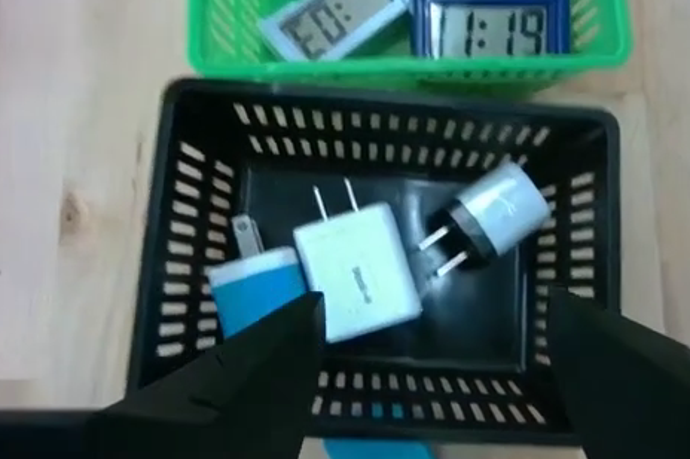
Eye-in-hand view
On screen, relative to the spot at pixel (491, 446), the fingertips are higher.
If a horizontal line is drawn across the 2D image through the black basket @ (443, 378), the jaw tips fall above it.
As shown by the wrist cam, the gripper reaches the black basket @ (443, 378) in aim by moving down.
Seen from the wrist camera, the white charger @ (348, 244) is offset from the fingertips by 2.7cm left.
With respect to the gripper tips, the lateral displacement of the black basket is 1.0cm right.
